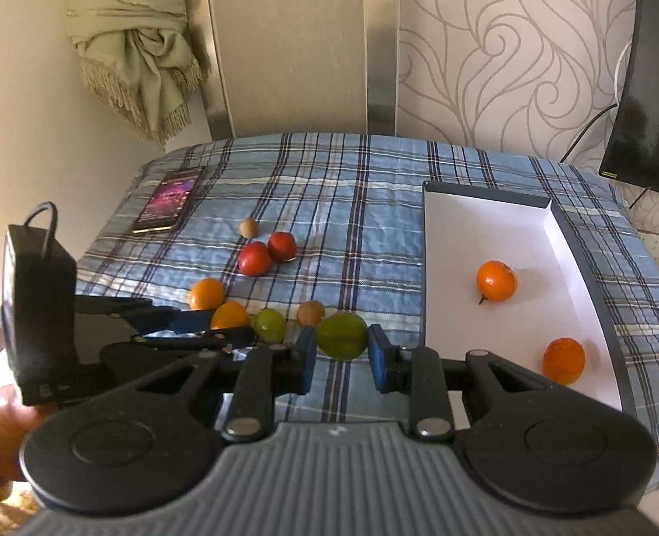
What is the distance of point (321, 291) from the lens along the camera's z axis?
0.306 meters

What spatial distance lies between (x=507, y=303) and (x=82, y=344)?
330 millimetres

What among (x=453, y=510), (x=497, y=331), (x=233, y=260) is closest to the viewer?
(x=453, y=510)

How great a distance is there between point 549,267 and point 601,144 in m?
0.495

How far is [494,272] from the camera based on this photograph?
0.257 metres

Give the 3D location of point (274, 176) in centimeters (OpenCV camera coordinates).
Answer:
(-8.1, -13.2, 45.7)

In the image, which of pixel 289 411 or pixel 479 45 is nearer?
pixel 289 411

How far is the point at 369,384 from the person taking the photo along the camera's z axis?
0.758 feet

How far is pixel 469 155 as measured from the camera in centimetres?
45.9

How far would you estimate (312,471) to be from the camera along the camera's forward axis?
0.152 feet

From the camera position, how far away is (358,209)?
1.269 feet

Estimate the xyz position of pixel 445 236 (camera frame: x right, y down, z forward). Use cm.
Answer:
(12.6, -3.4, 33.8)

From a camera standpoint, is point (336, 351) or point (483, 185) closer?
point (336, 351)

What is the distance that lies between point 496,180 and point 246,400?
0.475 metres

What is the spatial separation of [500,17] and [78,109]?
77.9 centimetres

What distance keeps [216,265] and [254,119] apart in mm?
393

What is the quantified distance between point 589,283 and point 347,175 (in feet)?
1.122

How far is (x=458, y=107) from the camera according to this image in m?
0.548

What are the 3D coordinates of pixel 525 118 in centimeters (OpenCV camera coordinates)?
(39.7, -30.0, 52.2)

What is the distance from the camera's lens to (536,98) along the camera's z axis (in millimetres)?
483

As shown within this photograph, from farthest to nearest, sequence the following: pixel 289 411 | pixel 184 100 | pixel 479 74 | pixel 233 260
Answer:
pixel 184 100 > pixel 479 74 > pixel 233 260 > pixel 289 411

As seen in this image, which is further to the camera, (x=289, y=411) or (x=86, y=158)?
(x=86, y=158)

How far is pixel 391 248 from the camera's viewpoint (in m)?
0.341
